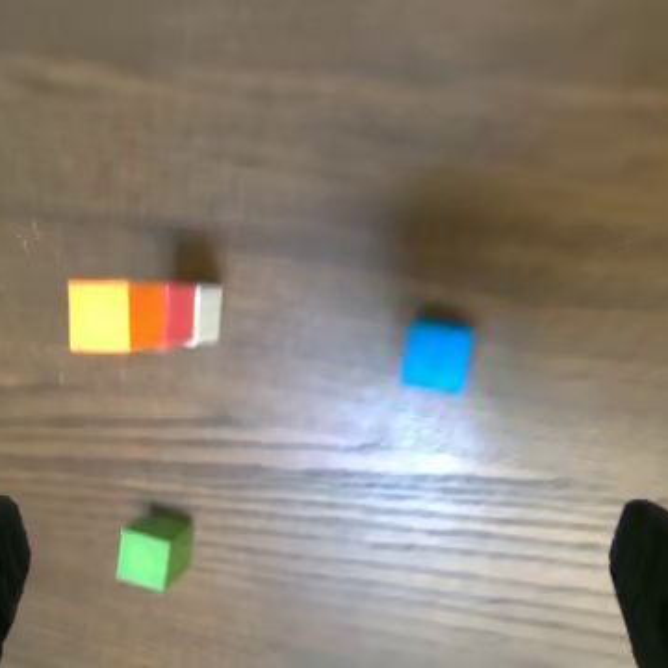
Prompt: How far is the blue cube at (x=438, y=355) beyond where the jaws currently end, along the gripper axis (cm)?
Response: 14.2 centimetres.

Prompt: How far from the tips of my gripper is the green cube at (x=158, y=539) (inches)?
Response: 8.4 inches.

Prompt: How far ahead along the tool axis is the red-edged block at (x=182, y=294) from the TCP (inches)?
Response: 6.5 inches.

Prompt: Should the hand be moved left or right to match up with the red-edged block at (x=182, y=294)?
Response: Left.

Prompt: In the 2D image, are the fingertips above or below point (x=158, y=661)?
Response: Above.

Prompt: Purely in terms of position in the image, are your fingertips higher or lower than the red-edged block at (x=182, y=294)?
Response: Lower.

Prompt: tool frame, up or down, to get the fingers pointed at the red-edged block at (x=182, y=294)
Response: Down.

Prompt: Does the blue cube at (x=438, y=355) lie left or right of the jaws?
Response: Right.

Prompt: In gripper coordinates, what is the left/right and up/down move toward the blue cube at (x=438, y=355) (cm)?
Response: Right 4.6 centimetres, then down 4.8 centimetres.

